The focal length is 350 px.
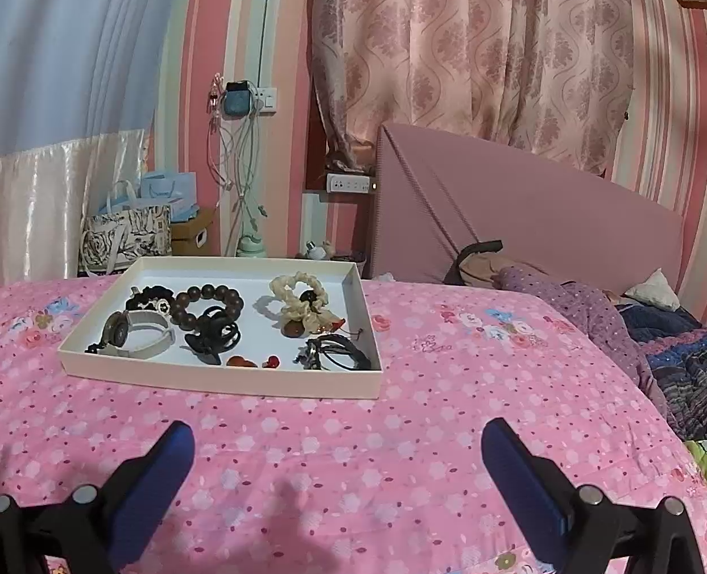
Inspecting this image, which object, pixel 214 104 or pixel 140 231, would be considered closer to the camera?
pixel 140 231

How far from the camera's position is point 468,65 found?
1004mm

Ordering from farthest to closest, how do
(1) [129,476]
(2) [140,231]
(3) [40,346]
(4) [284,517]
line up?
(2) [140,231], (3) [40,346], (4) [284,517], (1) [129,476]

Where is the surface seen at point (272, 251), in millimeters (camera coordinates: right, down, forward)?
(-289, -131, 1238)

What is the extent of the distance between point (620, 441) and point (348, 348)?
1.046 ft

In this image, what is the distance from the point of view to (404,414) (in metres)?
0.29

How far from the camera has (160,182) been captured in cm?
98.3

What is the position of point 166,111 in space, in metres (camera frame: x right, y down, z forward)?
(-0.619, -0.617, 0.963)

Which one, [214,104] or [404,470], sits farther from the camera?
[214,104]

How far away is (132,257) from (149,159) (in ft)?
1.67

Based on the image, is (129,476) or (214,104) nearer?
(129,476)

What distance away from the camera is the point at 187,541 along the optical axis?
0.523 ft

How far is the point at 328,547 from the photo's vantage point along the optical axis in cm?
17.5

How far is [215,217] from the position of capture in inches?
45.47

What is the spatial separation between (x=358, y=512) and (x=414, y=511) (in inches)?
1.60

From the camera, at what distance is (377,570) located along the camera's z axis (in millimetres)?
163

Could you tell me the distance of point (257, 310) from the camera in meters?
0.43

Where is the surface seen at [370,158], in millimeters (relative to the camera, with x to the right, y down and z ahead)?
(62, -444, 1156)

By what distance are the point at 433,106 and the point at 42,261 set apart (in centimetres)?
123.2

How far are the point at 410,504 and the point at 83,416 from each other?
289 millimetres

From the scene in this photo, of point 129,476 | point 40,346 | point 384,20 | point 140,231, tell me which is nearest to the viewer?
point 129,476

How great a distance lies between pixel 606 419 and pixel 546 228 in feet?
3.71

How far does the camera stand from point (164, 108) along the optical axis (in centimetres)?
95.7
